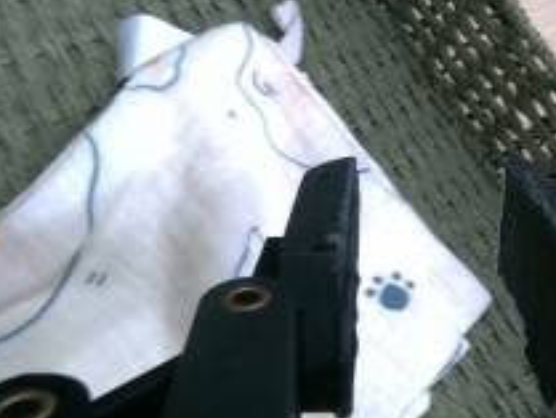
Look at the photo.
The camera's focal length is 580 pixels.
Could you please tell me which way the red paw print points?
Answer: The paw print is actually blue-grey, with its toes pointing towards the top.
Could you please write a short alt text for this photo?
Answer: A black gripper hovers over a white patterned cloth lying on a dark green woven surface.
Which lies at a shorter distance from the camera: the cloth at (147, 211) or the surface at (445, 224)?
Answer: The cloth at (147, 211), by the look of it.
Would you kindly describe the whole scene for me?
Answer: A pale cloth with blue-grey line drawings and a paw print lies on a green woven surface that looks like a basket or woven seat. Pale tabs or straps stick out at its top edge. The black jaws of a gripper reach in from the bottom and the right side.
